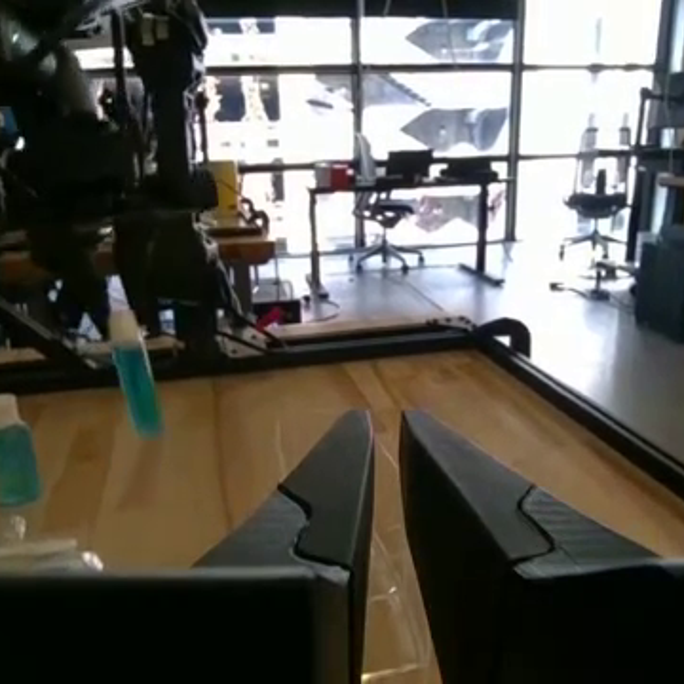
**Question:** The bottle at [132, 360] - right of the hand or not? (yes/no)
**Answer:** No

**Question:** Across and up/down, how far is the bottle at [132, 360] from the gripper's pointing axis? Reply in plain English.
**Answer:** The in-plane displacement from the gripper axis to the bottle at [132, 360] amounts to 15.9 cm to the left and 11.7 cm down.

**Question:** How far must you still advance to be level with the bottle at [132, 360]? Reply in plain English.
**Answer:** Only counting the approach direction, the bottle at [132, 360] is forward of the fingertip plane by 31.4 cm.

